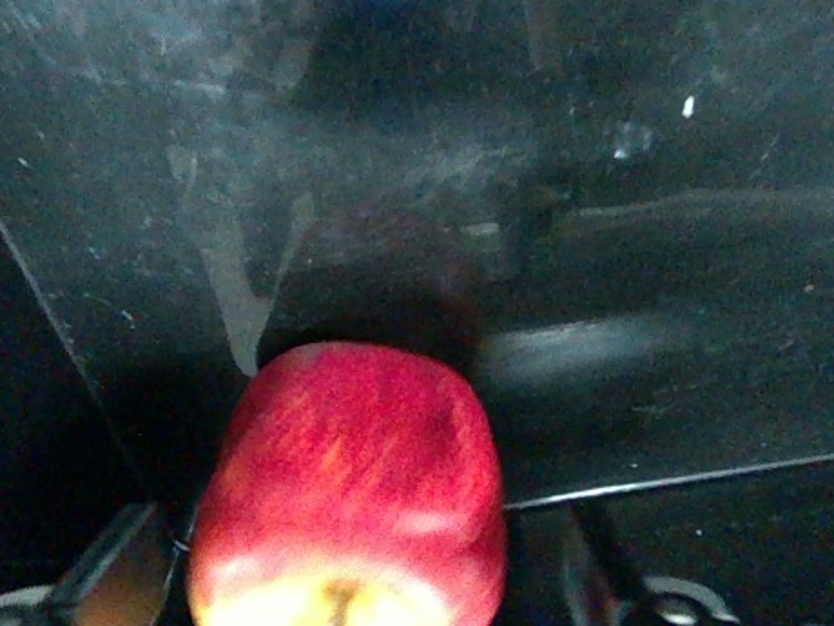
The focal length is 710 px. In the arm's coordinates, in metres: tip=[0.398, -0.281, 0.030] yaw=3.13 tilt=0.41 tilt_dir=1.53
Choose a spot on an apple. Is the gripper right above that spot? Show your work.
Apple: at (347, 554)
Where the gripper would land: (367, 518)
Offset right in the picture: about -0.002 m
Offset up in the picture: about 0.018 m, after correcting for the viewing angle (in raw pixels, the point is below the landing spot)
Picture right, in the arm's axes = (cos(yaw), sin(yaw)) = (cos(3.13), sin(3.13)) = (-1.000, 0.012)
Picture up, in the arm's axes = (-sin(yaw), cos(yaw)) = (-0.012, -1.000)
Move = offset right * picture right + offset up * picture up = -0.002 * (-1.000, 0.012) + 0.018 * (-0.012, -1.000) = (0.002, -0.018) m
Target = tip + move = (0.398, -0.281) + (0.002, -0.018) = (0.400, -0.299) m
Length of the move = sqrt(0.002^2 + (-0.018)^2) = 0.018 m
Lined up (within 0.02 m)? 0.018 < 0.02, so yes
